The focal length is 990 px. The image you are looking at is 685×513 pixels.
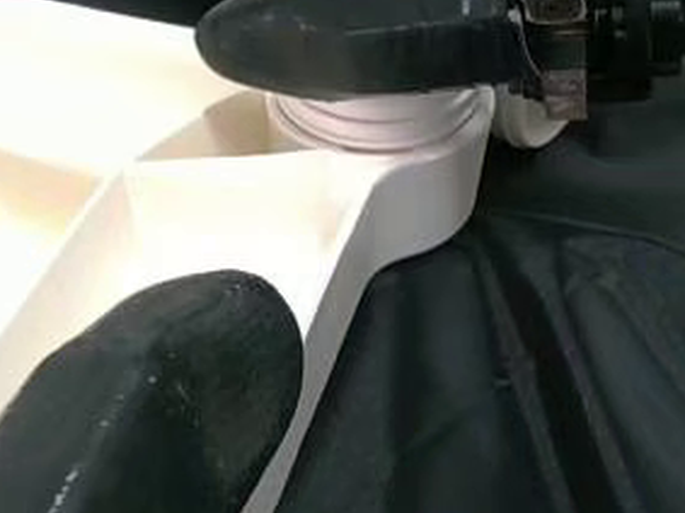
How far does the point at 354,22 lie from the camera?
0.536ft

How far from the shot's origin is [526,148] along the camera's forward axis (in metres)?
0.232

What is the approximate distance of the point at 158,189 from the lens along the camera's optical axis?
0.179 metres

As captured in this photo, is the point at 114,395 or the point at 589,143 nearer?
the point at 114,395

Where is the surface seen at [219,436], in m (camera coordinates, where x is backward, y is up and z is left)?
(-0.084, -0.015, 0.010)

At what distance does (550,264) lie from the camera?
203 mm

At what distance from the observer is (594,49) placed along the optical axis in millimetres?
177

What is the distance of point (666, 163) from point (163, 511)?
0.613 ft

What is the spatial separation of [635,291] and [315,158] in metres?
0.072

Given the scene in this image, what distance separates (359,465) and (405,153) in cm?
5.6

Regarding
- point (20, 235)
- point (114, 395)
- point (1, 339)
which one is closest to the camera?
point (114, 395)

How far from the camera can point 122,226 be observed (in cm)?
17.6

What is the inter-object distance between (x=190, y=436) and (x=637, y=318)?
13.6 cm

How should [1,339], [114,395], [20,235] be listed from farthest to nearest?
[20,235] → [1,339] → [114,395]

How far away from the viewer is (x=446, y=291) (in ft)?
0.645

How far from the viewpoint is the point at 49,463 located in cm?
6.6

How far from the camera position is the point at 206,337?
0.085 m

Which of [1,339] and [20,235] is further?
[20,235]

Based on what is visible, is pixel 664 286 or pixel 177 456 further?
pixel 664 286

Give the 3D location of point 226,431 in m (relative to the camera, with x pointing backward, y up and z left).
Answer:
(-0.086, -0.015, 0.009)

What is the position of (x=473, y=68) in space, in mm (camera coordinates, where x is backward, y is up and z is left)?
(-165, 32, -22)
